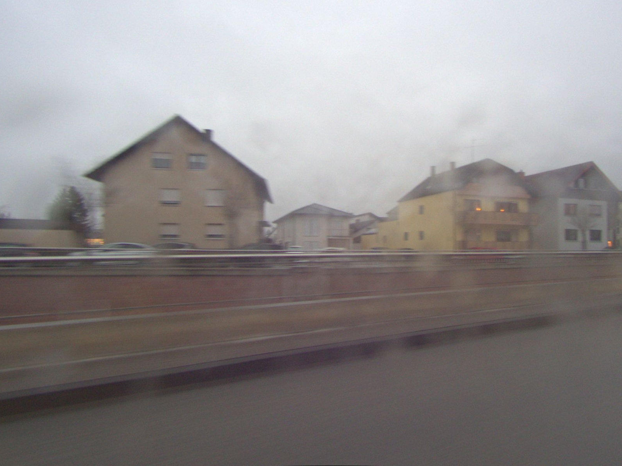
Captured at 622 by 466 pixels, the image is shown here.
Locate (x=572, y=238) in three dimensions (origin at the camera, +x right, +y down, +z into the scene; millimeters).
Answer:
(29064, 541, 40851)

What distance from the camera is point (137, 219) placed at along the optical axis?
31257 mm

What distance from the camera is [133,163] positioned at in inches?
1231

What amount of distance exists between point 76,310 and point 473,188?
34.0 meters

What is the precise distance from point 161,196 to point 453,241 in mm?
26597

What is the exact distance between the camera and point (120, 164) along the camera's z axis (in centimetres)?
3126

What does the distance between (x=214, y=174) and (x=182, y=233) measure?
17.2 feet

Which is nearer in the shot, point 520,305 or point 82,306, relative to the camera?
point 520,305

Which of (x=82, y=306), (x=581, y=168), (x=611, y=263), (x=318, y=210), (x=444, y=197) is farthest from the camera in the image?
(x=318, y=210)

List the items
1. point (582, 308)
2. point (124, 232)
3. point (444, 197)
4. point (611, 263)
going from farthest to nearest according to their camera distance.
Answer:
point (444, 197), point (124, 232), point (611, 263), point (582, 308)

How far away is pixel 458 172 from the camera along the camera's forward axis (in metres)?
40.2

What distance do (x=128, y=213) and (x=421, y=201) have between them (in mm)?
29295

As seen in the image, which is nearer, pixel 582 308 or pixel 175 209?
pixel 582 308

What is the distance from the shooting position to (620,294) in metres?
8.52

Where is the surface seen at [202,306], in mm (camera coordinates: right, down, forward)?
(-4089, 2672, 14811)

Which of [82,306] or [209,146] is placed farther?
[209,146]

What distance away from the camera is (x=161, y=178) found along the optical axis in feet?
103

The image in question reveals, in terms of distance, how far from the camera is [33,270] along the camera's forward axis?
4.08 m

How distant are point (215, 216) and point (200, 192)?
2231 mm

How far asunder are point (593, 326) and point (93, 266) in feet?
24.4

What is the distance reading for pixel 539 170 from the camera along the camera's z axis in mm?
46581

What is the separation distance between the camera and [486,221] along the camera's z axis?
37.6 metres

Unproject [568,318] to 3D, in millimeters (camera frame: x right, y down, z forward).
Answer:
(4681, 1498, 6673)
